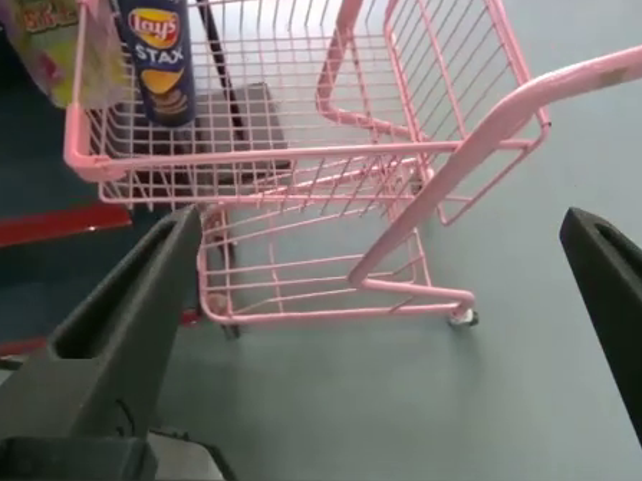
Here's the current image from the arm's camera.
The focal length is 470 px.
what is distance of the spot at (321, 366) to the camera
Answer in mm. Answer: about 1110 mm
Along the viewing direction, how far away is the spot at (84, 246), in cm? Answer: about 106.7 cm
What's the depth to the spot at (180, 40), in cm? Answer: about 50.4 cm
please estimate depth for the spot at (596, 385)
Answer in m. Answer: about 1.100 m
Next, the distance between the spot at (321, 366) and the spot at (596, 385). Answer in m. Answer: about 0.663 m
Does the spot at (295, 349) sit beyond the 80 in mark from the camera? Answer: no
